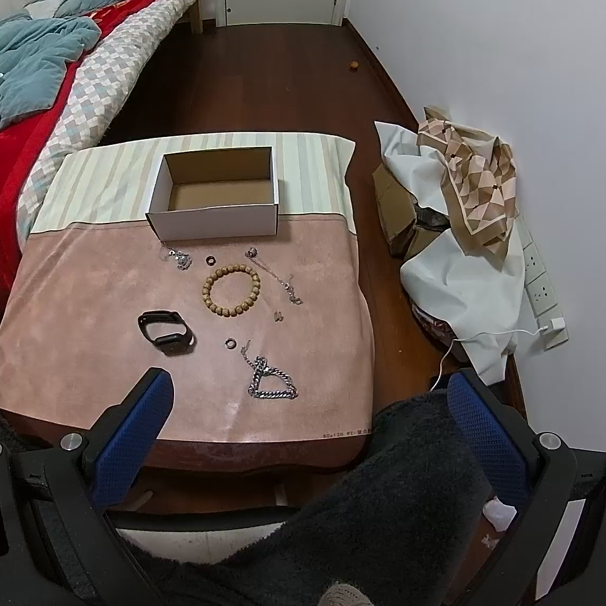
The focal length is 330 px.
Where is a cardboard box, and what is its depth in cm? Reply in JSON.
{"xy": [397, 214], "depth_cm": 91.8}
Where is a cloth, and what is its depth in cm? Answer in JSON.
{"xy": [470, 291], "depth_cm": 77.4}
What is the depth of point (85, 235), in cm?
45.0
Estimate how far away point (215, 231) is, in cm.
46.0
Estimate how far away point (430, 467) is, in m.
0.278
